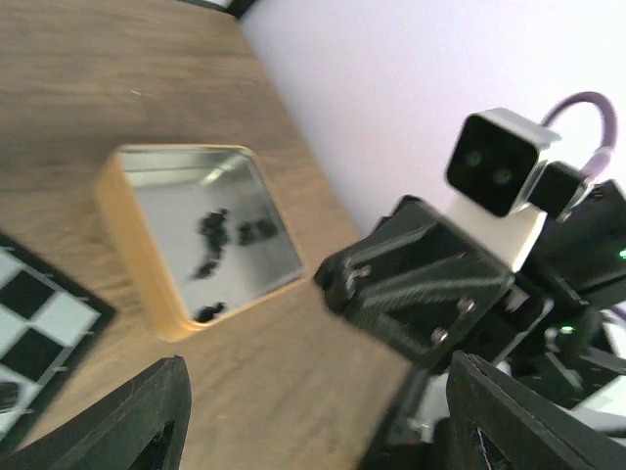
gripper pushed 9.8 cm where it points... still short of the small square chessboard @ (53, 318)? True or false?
true
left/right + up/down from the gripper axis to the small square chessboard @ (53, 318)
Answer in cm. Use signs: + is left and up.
[+20.0, -10.4]
